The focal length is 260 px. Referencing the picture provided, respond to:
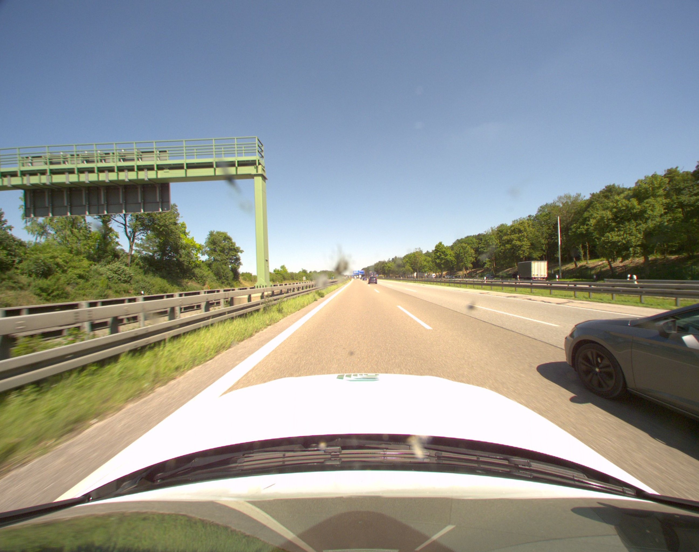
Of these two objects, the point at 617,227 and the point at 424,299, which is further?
the point at 617,227

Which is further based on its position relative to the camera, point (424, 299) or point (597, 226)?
point (597, 226)

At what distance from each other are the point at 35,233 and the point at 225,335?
6269 cm

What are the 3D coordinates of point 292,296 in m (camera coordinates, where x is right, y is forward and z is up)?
(-3.32, 14.03, -1.18)

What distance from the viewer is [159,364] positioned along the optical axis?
413cm

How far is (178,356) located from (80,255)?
39.5 m

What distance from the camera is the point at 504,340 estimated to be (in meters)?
5.87

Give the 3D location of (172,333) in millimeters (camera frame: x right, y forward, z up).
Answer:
(-3352, 4823, -1073)

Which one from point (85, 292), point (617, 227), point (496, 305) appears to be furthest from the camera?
point (617, 227)

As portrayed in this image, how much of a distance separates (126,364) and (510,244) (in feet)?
254

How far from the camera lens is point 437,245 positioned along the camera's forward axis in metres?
71.3

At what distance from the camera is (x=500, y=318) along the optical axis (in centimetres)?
865

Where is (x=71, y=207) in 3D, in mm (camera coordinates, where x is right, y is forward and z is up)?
(-15530, 14354, 3598)

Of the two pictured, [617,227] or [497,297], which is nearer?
[497,297]

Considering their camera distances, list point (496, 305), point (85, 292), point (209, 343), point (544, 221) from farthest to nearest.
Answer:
point (544, 221) > point (85, 292) > point (496, 305) > point (209, 343)

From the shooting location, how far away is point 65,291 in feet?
77.1

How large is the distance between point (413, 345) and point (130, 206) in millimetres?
16866

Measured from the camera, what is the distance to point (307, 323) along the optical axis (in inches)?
332

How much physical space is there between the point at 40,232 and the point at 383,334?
65830mm

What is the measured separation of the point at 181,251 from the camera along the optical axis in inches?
1658

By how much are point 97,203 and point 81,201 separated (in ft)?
3.09

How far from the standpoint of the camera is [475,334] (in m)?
6.45

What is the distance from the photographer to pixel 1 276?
20.7 meters
